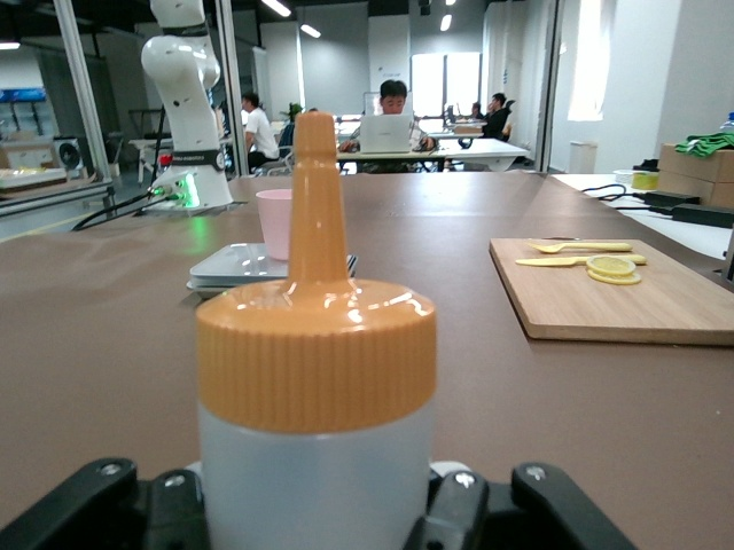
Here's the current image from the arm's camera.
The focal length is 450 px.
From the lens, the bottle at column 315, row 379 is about 79 millimetres away.
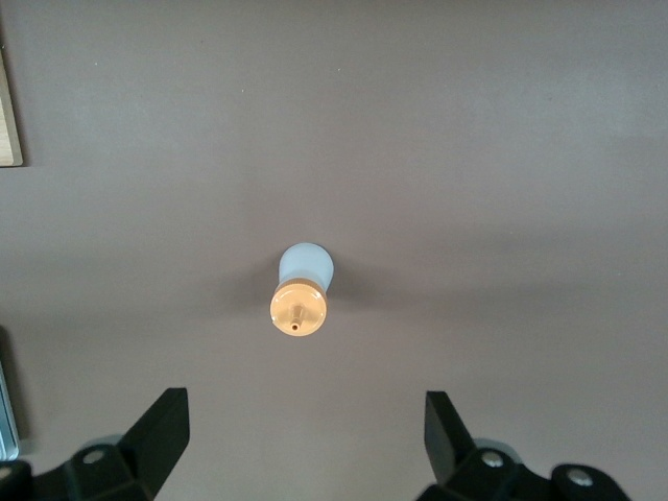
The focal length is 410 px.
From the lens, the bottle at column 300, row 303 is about 377 millimetres away.
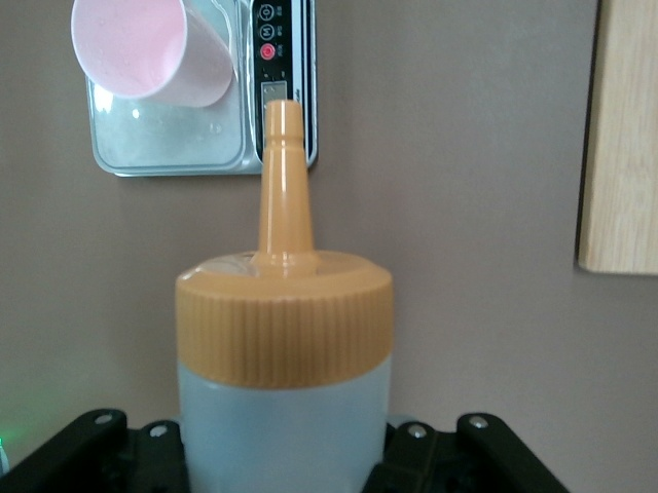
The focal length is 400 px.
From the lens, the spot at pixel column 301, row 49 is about 305 millimetres away.
